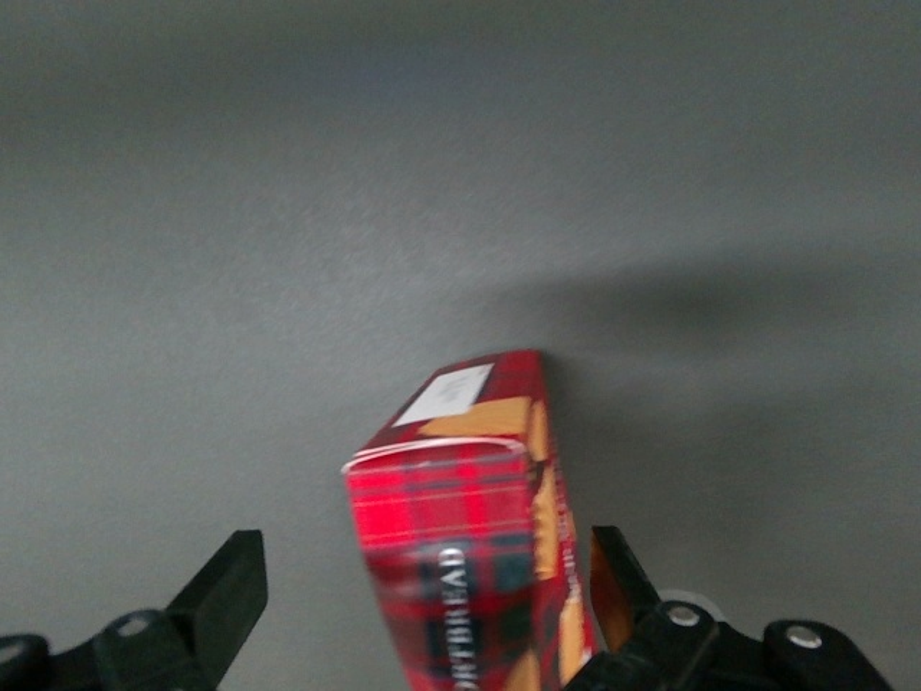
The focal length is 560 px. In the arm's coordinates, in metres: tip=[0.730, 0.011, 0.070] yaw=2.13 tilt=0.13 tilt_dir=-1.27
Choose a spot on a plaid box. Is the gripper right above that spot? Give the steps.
Plaid box: at (459, 533)
Spot straight below the gripper: (423, 531)
Offset right in the picture ~ 0.016 m
Offset up in the picture ~ 0.018 m
Picture right, in the arm's axes = (cos(yaw), sin(yaw)) = (cos(2.13), sin(2.13)) = (-0.531, 0.848)
Picture up, in the arm's axes = (-sin(yaw), cos(yaw)) = (-0.848, -0.531)
Move = offset right * picture right + offset up * picture up = 0.016 * (-0.531, 0.848) + 0.018 * (-0.848, -0.531) = (-0.024, 0.004) m
New position = tip + move = (0.730, 0.011) + (-0.024, 0.004) = (0.706, 0.015) m
Distance to move = sqrt((-0.024)**2 + 0.004**2) = 0.024 m
Lined up (within 0.02 m)? 0.024 >= 0.02, so no
